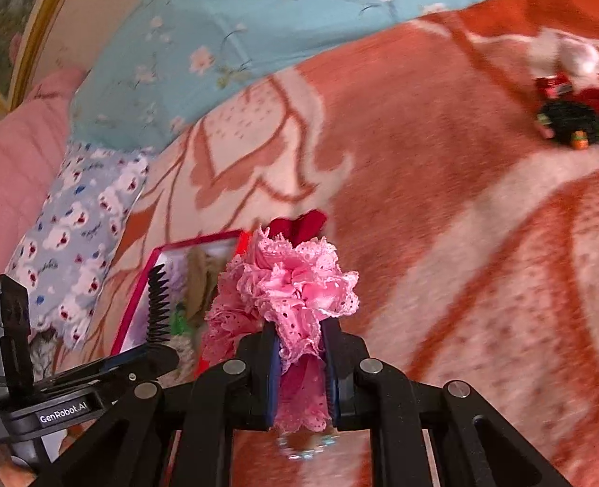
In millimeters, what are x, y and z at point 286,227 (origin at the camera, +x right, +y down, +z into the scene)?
(-14, -19, 337)

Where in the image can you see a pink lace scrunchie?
(292,288)

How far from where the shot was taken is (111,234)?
613mm

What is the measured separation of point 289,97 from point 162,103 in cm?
33.0

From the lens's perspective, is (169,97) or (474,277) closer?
(474,277)

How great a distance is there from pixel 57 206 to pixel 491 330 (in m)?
0.820

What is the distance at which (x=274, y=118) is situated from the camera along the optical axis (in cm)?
46.9

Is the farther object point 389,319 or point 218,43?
point 218,43

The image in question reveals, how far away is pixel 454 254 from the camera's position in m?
0.190

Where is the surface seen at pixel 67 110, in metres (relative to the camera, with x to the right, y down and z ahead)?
(-0.756, -0.427, 0.646)

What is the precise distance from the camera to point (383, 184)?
0.281 m

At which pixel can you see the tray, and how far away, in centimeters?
[136,302], 40.1 centimeters

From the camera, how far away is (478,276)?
169 mm

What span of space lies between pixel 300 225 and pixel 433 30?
1.193ft

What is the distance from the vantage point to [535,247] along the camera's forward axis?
0.148 metres

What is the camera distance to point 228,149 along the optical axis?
0.516 m

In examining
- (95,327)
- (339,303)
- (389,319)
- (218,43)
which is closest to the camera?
(339,303)

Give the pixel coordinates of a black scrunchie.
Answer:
(575, 122)

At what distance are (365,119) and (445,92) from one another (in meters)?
0.114

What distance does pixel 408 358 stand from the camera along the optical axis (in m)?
0.167

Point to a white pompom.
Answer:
(576, 57)
